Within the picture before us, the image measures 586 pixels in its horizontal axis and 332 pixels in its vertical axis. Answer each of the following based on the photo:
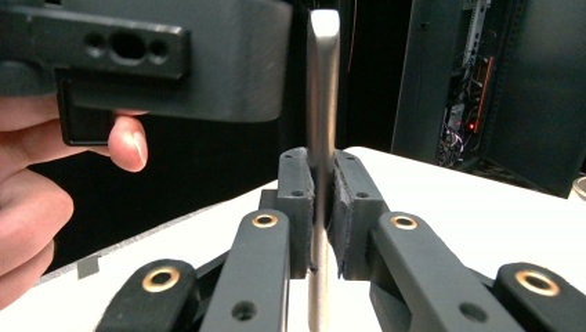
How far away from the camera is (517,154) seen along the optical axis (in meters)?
1.557

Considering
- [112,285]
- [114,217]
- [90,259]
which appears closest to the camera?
[112,285]

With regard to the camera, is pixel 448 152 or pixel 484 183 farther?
pixel 448 152

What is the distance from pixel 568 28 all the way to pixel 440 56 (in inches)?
20.21

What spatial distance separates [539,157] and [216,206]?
5.337 ft

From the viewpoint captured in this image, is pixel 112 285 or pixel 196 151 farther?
pixel 196 151

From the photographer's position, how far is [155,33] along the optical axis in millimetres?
48

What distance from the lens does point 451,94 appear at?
1.692 metres

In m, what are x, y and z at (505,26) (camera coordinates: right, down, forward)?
(1.109, -0.723, 1.550)

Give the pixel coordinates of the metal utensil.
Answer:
(321, 83)

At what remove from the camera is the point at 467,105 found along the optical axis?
1.763m

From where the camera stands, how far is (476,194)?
0.440 meters

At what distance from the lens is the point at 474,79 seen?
170.8 centimetres

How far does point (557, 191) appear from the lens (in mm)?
1343

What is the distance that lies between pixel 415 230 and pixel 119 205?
1.211m

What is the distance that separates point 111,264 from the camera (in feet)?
1.125

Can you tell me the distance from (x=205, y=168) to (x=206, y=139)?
127 mm

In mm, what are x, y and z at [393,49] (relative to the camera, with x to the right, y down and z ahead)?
(425, -491, 1258)
